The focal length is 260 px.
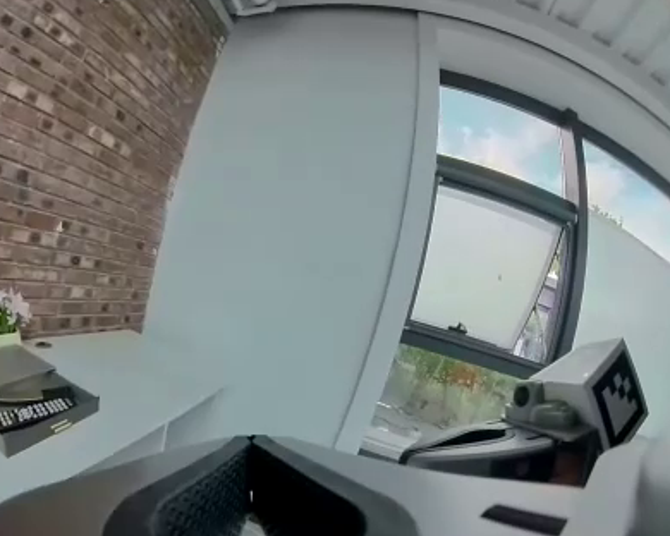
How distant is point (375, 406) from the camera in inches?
36.64

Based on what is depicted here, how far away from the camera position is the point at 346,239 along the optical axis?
1.04 meters

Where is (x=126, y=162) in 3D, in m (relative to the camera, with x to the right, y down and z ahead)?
(-0.772, -0.463, 0.789)

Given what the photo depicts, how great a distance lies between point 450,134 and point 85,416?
1974 millimetres

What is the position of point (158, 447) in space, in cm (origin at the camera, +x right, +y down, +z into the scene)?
(-47.5, 51.6, 51.0)

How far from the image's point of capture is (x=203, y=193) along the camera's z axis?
1.11m

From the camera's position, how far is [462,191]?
1381 millimetres

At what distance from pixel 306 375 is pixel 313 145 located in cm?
95.7

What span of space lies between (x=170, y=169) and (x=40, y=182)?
647mm

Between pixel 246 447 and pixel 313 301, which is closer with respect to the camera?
pixel 246 447

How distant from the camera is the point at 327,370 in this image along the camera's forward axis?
0.97 meters

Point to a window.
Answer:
(499, 282)

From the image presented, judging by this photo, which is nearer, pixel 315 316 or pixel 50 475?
pixel 50 475

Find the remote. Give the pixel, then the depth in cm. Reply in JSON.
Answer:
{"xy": [33, 414], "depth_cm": 20.2}

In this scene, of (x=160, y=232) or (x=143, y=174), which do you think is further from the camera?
(x=160, y=232)

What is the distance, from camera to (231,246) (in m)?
1.06

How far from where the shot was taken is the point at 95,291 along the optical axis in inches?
28.25

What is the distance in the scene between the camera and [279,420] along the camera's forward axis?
93.2 cm

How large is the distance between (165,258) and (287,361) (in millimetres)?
763
